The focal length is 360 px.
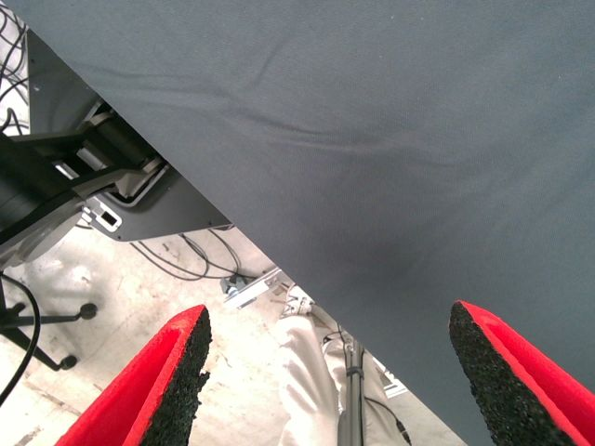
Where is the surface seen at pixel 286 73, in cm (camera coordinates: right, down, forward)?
(-0.7, -8.9, 20.4)

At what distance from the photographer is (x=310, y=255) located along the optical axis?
258 millimetres

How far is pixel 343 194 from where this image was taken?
0.234 meters

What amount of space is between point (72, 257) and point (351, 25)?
1.651m

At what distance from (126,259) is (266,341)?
26.73 inches

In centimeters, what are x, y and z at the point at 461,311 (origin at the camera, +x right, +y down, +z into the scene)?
(4.2, 2.1, 9.2)

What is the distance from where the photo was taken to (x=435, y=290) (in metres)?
0.258

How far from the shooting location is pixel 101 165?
76.2cm

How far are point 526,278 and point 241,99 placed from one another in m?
0.224

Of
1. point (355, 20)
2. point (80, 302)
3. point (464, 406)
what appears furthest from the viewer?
point (80, 302)

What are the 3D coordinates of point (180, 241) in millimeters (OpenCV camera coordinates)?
(-455, 46, 1382)

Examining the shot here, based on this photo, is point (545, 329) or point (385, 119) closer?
point (385, 119)

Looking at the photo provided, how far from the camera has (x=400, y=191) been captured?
0.749 ft

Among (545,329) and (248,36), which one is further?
(545,329)

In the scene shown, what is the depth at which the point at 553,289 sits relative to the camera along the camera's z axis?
9.73 inches

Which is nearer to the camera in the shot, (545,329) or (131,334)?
(545,329)

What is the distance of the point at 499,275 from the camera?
247 millimetres

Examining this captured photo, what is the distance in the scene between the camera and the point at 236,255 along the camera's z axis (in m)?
1.381

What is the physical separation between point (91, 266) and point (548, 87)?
1670 mm

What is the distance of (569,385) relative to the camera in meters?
0.067

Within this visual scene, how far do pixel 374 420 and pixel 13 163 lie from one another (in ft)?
3.312

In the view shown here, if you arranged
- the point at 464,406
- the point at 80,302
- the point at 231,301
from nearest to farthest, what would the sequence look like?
the point at 464,406 → the point at 231,301 → the point at 80,302

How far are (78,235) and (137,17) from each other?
148.0 centimetres
